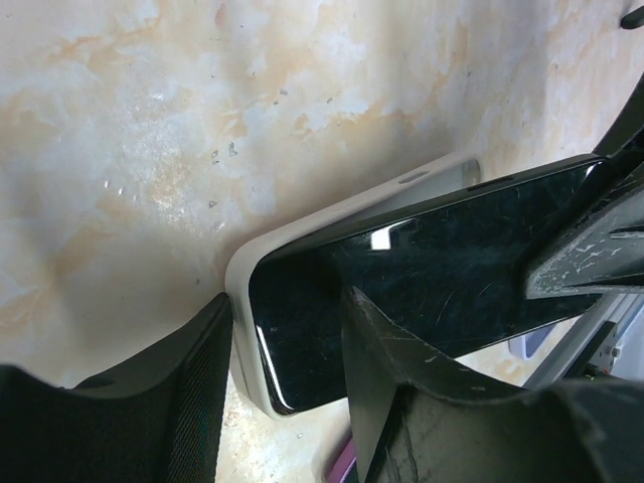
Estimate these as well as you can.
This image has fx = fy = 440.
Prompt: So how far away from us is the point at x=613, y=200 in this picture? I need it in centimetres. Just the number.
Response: 16

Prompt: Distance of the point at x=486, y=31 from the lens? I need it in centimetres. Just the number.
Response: 23

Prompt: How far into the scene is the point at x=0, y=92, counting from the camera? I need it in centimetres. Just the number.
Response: 10

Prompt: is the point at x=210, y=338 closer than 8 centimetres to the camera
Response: no

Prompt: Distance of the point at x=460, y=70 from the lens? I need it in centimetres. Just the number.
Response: 22

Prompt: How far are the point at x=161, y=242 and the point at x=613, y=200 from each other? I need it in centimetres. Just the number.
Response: 16

